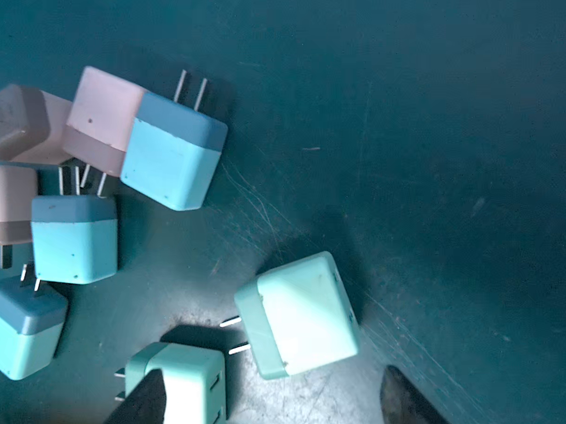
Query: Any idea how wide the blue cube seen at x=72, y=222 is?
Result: 0.045 m.
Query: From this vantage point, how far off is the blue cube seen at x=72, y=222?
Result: 0.166 m.
